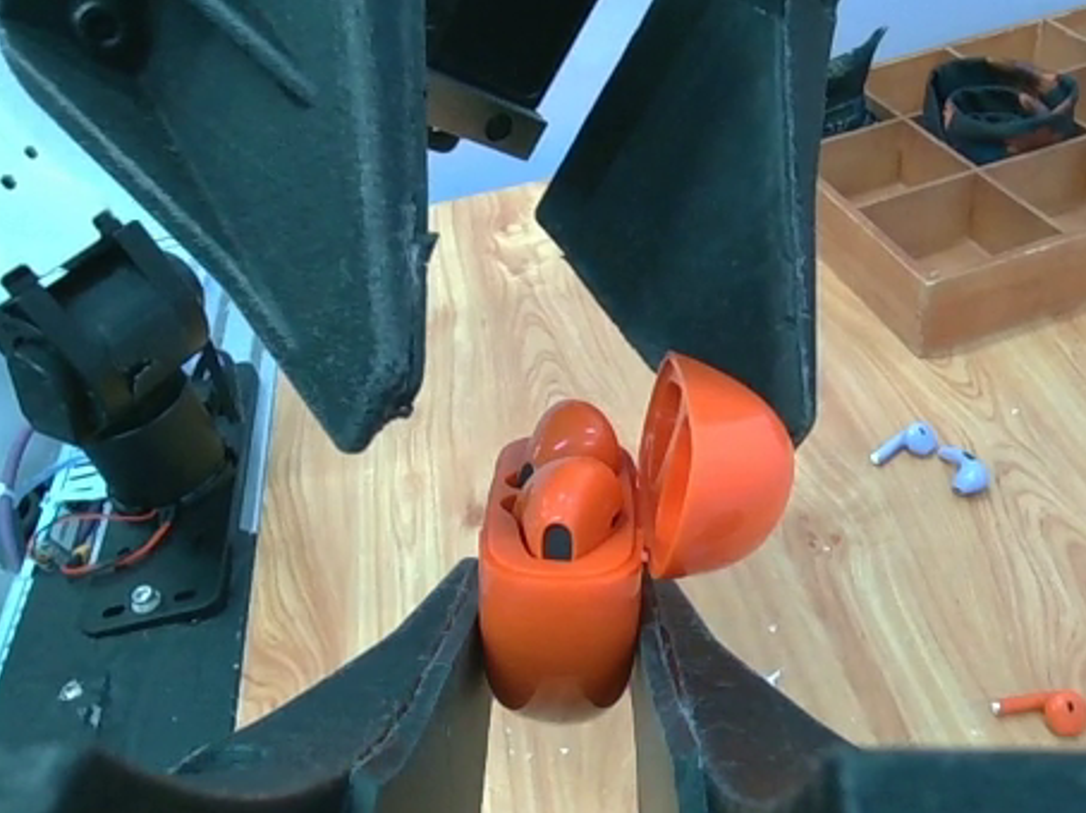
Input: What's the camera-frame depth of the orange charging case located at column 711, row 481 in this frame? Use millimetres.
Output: The range from the camera to the orange charging case located at column 711, row 481 is 105 mm.
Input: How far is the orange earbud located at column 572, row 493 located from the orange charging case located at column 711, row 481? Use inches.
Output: The 3D distance between the orange earbud located at column 572, row 493 and the orange charging case located at column 711, row 481 comes to 0.7 in.
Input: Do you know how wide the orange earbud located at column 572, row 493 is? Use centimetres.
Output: In reality, the orange earbud located at column 572, row 493 is 1.3 cm wide.
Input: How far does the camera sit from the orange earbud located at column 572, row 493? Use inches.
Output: The z-distance from the camera to the orange earbud located at column 572, row 493 is 4.4 in.
